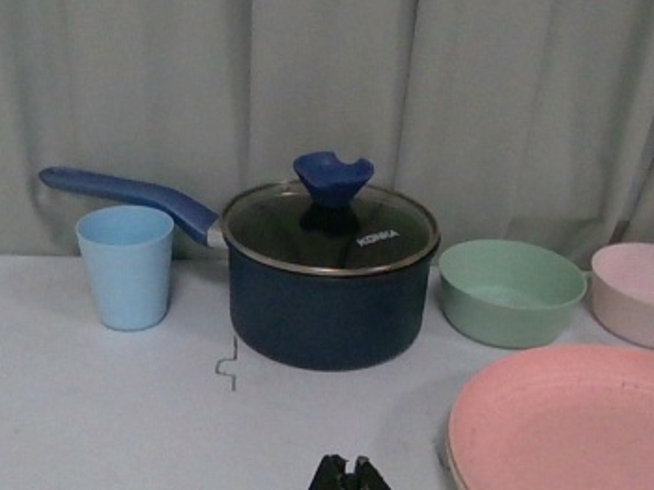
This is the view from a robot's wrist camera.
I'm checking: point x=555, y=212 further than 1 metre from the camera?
no
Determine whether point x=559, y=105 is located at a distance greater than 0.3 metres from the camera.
yes
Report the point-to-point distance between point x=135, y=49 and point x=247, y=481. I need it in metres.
approx 0.347 metres
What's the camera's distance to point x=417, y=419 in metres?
The camera is 0.521 metres from point x=417, y=419.
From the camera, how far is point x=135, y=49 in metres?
Point x=135, y=49 sits about 0.591 metres away.
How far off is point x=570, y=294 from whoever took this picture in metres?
0.637 metres, roughly.
